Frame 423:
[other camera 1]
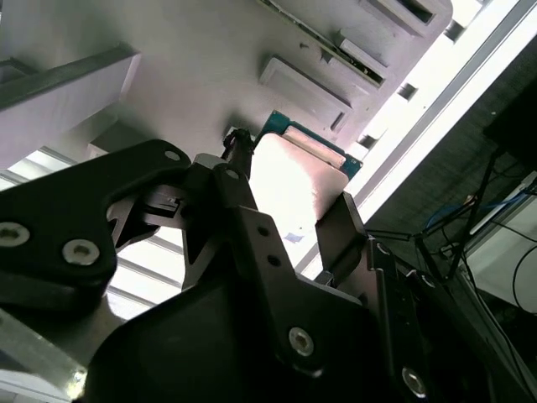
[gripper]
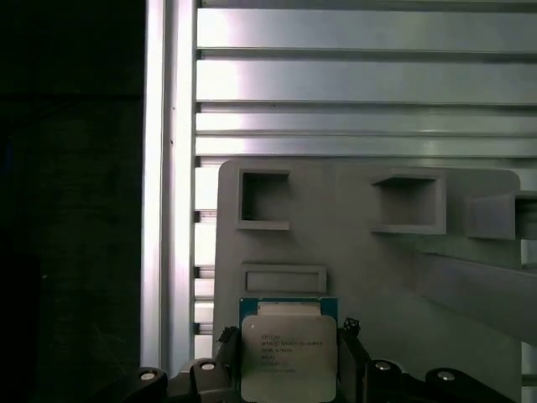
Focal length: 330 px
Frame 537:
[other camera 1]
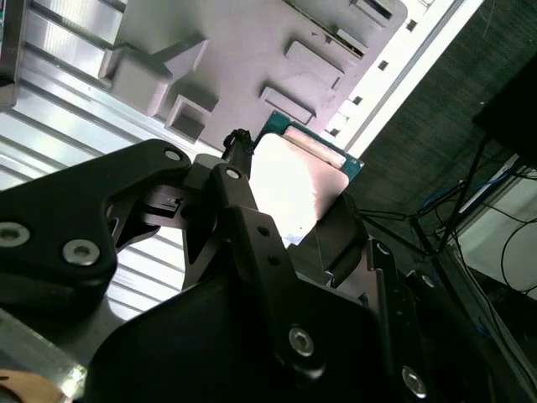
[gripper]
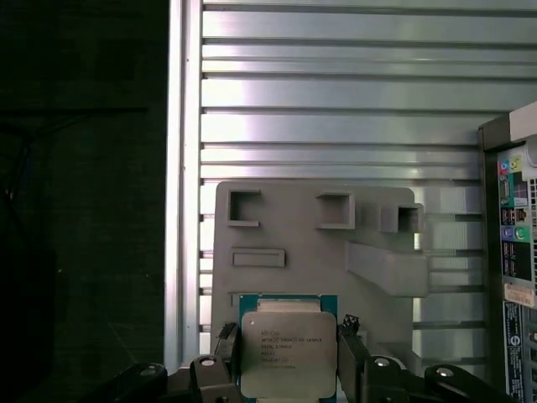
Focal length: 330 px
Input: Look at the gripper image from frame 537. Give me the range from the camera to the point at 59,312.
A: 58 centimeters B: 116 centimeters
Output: B
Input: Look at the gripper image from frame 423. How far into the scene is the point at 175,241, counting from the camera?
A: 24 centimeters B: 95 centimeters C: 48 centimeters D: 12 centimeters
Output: A
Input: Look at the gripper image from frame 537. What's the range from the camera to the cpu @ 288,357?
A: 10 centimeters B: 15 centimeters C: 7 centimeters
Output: B
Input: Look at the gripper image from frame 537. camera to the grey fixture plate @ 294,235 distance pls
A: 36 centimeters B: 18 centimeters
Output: A
